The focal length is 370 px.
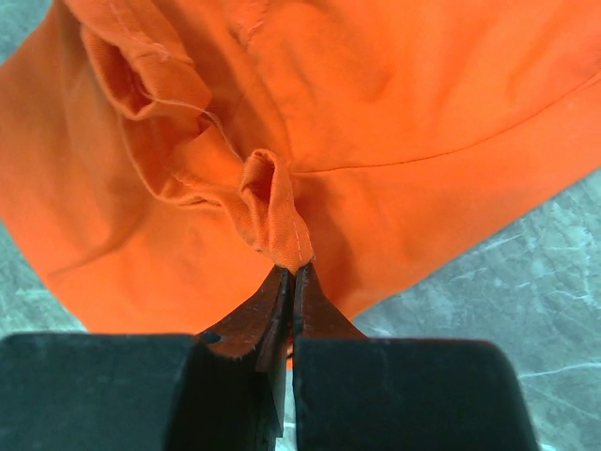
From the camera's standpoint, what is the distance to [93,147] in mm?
181

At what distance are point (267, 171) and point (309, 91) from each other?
0.158 ft

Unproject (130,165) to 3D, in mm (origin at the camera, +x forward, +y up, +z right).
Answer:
(179, 28, -87)

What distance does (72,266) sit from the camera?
0.697ft

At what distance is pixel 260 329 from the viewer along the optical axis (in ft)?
0.263

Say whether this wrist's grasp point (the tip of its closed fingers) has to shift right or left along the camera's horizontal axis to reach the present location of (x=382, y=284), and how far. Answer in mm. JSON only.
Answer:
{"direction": "right", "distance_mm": 42}

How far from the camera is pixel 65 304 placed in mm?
227

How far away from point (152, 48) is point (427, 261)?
144mm

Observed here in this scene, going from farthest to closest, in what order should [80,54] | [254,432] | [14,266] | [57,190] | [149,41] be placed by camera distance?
[14,266], [57,190], [80,54], [149,41], [254,432]

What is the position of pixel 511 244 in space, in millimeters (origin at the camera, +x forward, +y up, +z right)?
(175, -10, 97)

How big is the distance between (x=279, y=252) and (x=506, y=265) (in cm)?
11.8

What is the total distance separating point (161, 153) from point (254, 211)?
5.6 cm

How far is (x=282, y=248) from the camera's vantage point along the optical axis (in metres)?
0.129

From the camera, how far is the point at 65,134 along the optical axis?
0.194m

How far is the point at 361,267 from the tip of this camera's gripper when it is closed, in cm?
4.4

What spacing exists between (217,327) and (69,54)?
0.177 meters

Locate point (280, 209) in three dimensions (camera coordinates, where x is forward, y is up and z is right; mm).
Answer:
(130, 5, -10)

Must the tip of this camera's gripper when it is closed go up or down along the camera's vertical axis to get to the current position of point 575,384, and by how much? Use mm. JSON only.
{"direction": "down", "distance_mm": 64}

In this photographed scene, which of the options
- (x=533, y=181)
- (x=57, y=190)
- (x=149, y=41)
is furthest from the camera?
(x=57, y=190)

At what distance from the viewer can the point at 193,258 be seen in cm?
19.8

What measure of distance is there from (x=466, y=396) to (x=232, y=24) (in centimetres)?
16.8

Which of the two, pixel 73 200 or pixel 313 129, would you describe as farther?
pixel 73 200

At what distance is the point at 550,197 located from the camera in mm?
166

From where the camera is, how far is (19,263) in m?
0.250

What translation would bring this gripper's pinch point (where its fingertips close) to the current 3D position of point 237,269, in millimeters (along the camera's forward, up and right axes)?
(44, -5, -32)

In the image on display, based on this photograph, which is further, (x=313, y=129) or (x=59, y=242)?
(x=59, y=242)

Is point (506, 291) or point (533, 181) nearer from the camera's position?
point (533, 181)
